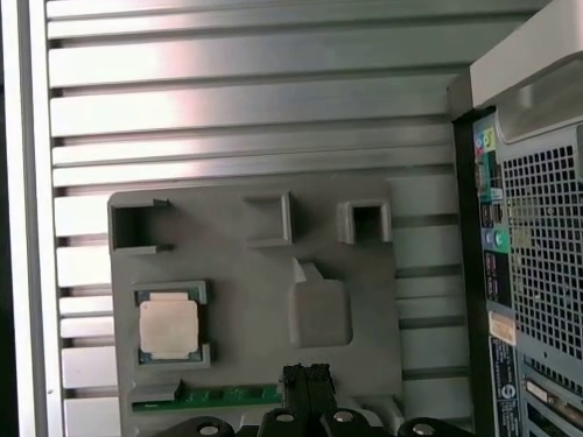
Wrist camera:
<question>In the actual world, the point at (473, 221) is how far from the point at (123, 18) in inches?</question>
<answer>12.5</answer>
<question>So how far away from us is the thin green memory stick near (211, 394) in this picture in inches?</question>
<answer>13.6</answer>
<question>In the actual world, the point at (504, 143) is how far from the point at (559, 21) in inches?</question>
<answer>4.1</answer>
